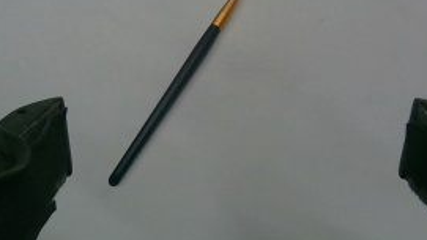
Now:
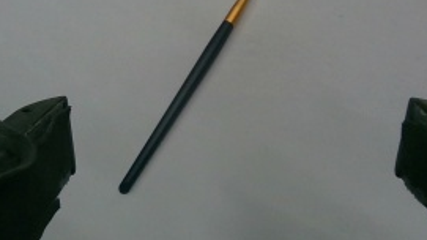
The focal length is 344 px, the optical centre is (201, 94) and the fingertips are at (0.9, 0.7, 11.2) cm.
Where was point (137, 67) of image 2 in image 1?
[128, 68]
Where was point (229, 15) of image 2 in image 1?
[216, 19]
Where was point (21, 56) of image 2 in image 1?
[16, 60]
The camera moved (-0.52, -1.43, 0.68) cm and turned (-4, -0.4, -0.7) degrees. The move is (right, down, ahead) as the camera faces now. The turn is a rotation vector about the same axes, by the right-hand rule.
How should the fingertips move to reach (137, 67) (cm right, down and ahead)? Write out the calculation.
Same point in image 1: (128, 68)
Lens distortion: small
With the camera's turn undone = (128, 68) rotated by (4, 0.4, 0.7) degrees = (130, 43)
Disparity in y = 43 - 67 = -24 px
Pixels from centre = 43 - 94 = -51 px
Depth = (focal length * move down - pixels from centre * move ahead) / disparity = (344 * (-1.43) - (-51) * 0.68) / (-24) = (-491.92 - (-34.68)) / (-24) = -457.24 / (-24) = 19.1 cm
Right of the camera = (x - centre x) * depth / focal length = (137 - 201) * 19.1 / 344 = -3.6 cm
Down from the camera = (y - centre y) * depth / focal length = (67 - 94) * 19.1 / 344 = -1.5 cm
Offset = (right, down, depth) - fingertips = (-3.6, -1.5, 19.1) - (0.9, 0.7, 11.2) = (-4.5, -2.2, 7.9) cm
If I closed now, would that point be between the fingertips? no
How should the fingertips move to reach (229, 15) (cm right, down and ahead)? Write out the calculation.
Same point in image 1: (216, 19)
Lens distortion: small
With the camera's turn undone = (216, 19) rotated by (4, 0.4, 0.7) degrees = (220, -6)
Disparity in y = -6 - 15 = -21 px
Pixels from centre = -6 - 94 = -100 px
Depth = (focal length * move down - pixels from centre * move ahead) / disparity = (344 * (-1.43) - (-100) * 0.68) / (-21) = (-491.92 - (-68)) / (-21) = -423.92 / (-21) = 20.2 cm
Right of the camera = (x - centre x) * depth / focal length = (229 - 201) * 20.2 / 344 = 1.6 cm
Down from the camera = (y - centre y) * depth / focal length = (15 - 94) * 20.2 / 344 = -4.6 cm
Offset = (right, down, depth) - fingertips = (1.6, -4.6, 20.2) - (0.9, 0.7, 11.2) = (0.7, -5.3, 9.0) cm
If I closed now, would that point be between the fingertips? no
